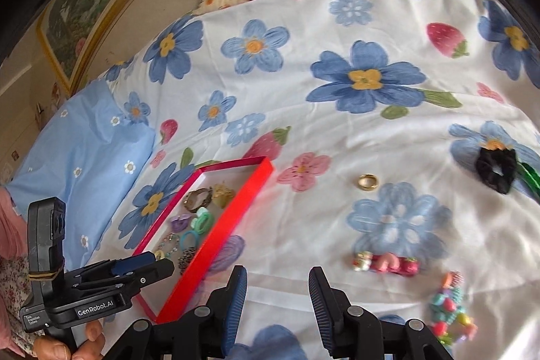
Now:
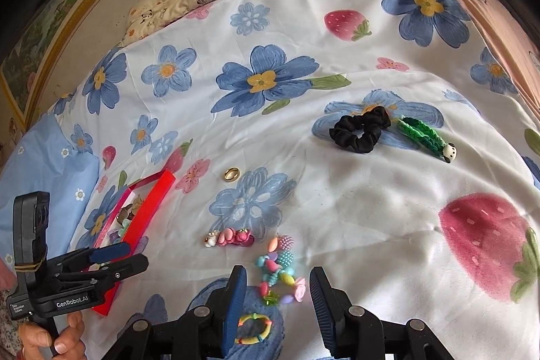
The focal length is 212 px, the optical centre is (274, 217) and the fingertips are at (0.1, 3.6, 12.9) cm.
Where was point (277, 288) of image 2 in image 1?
[453, 327]
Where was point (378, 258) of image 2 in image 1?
[519, 301]
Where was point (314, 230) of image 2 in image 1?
[478, 269]
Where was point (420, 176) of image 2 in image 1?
out of view
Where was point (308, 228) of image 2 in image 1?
[473, 265]
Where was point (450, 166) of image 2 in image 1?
out of view
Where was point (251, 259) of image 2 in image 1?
[421, 294]
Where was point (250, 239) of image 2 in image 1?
[417, 270]
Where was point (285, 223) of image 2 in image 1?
[452, 256]
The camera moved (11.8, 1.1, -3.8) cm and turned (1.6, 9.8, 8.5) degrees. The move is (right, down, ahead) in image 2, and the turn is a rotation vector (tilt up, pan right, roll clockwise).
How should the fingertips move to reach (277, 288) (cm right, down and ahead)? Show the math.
Same point in image 1: (453, 327)
Lens distortion: too large to triangulate
Depth by eye ≈ 15.1 cm
Right of the camera = (x − centre x) × depth ÷ focal length = (277 − 274) × 15.1 ÷ 212 = 0.2 cm
Down from the camera = (y − centre y) × depth ÷ focal length = (288 − 217) × 15.1 ÷ 212 = 5.1 cm
From the fingertips = (right, down, depth) − fingertips = (0.2, 5.1, 15.1) − (0.1, 3.6, 12.9) = (0.1, 1.5, 2.2) cm
Would the fingertips close on that exact spot? no
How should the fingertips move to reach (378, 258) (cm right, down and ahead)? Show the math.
Same point in image 1: (519, 301)
Lens distortion: too large to triangulate
Depth by eye ≈ 13.5 cm
Right of the camera ≈ 7.3 cm
Down from the camera ≈ 2.9 cm
From the fingertips = (right, down, depth) − fingertips = (7.3, 2.9, 13.5) − (0.1, 3.6, 12.9) = (7.2, -0.7, 0.6) cm
Would the fingertips close on that exact spot? no
